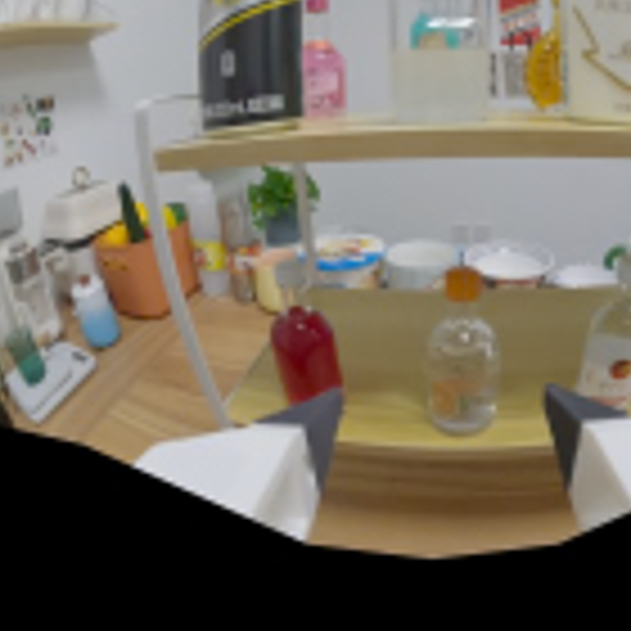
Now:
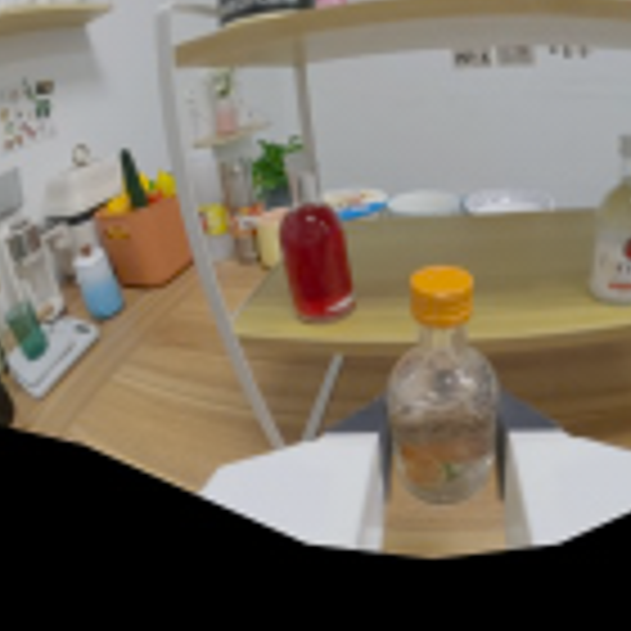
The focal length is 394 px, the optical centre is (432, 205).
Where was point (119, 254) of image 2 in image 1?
[116, 284]
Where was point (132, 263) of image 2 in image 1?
[130, 294]
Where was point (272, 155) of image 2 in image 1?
[275, 181]
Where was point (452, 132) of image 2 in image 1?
[457, 164]
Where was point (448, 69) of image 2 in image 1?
hidden
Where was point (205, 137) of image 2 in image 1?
hidden
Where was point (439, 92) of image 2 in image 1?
hidden
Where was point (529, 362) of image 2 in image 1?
hidden
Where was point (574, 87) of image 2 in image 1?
hidden
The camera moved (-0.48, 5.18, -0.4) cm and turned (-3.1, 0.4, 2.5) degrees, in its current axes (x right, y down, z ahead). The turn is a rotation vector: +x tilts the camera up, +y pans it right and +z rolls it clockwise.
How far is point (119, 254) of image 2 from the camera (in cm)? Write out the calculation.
In image 1: (116, 284)
Lens distortion: too large to triangulate
Estimated depth ≈ 54.3 cm
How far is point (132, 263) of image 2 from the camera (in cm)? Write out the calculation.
In image 1: (130, 294)
Lens distortion: too large to triangulate
Estimated depth ≈ 54.8 cm
